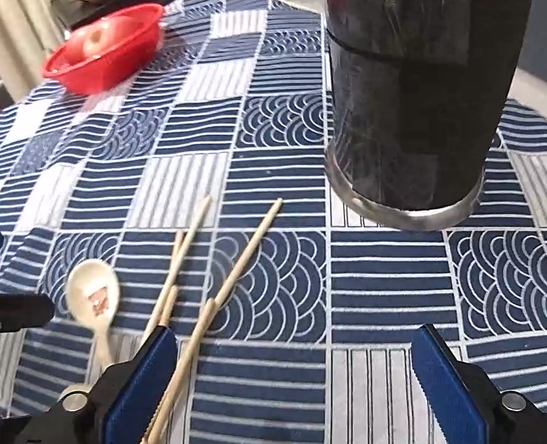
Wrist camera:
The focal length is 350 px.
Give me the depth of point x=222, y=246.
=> Approximately 223 mm
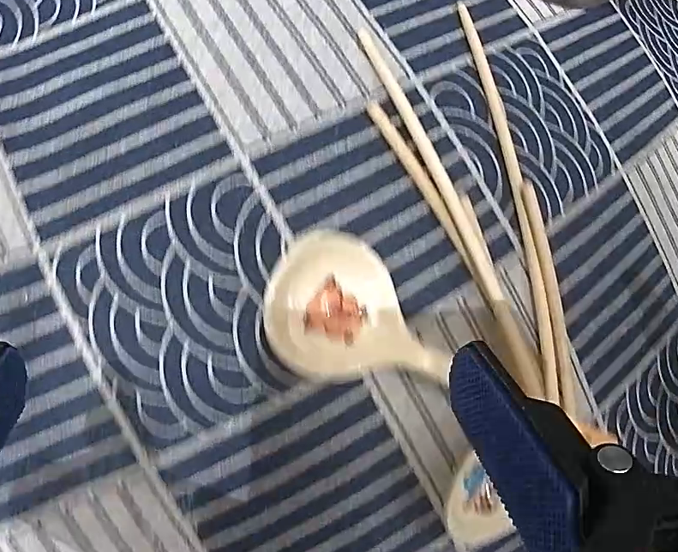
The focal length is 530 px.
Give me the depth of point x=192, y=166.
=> Approximately 161 mm
